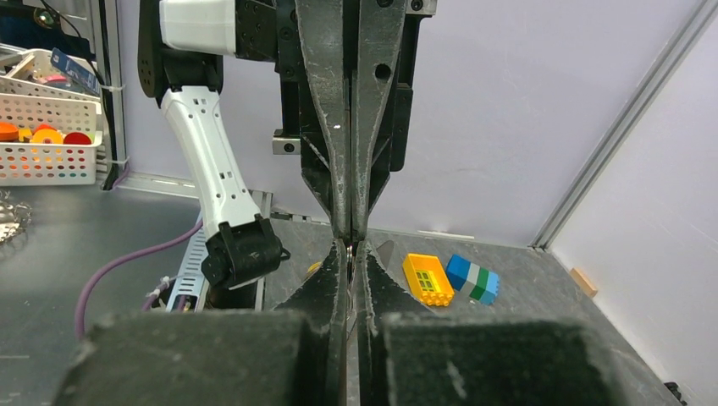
camera proximity the surface at (249, 293) vs the surface at (426, 233) ... surface at (249, 293)
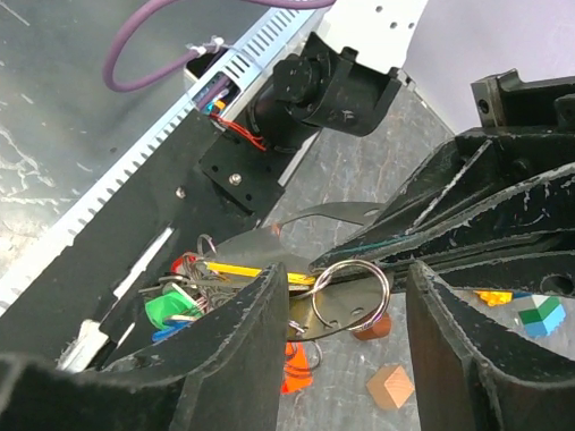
camera proximity the surface at (493, 209) vs the surface at (392, 228) ... surface at (493, 209)
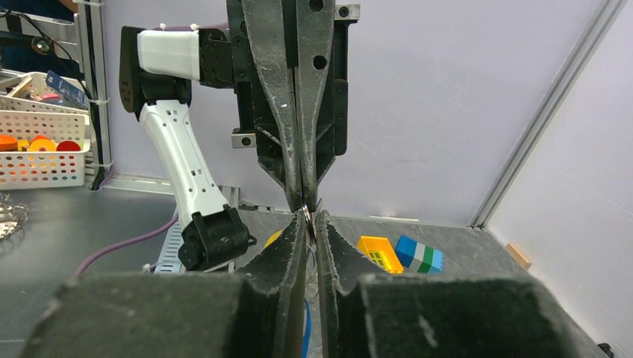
camera proximity the surface at (429, 183) vs the surface at (78, 151) ... surface at (78, 151)
